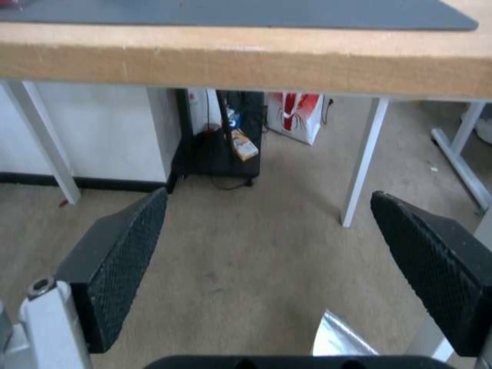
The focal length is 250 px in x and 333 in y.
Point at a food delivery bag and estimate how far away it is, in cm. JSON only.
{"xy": [341, 339], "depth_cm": 49.5}
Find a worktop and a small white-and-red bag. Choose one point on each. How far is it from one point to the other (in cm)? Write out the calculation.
Worktop: at (246, 62), depth ~ 16.8 cm
Small white-and-red bag: at (296, 115), depth ~ 134.7 cm
Offset in the image plane ~ 35.4 cm
Depth offset = 134.7 - 16.8 = 117.9 cm
Straight-line distance = sqrt(offset in the image plane**2 + depth offset**2) = sqrt(35.4**2 + 117.9**2) = 123.1 cm
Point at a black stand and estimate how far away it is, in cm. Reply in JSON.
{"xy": [220, 148], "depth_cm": 125.0}
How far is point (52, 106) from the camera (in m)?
0.97
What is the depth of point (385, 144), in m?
1.42
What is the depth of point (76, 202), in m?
1.13
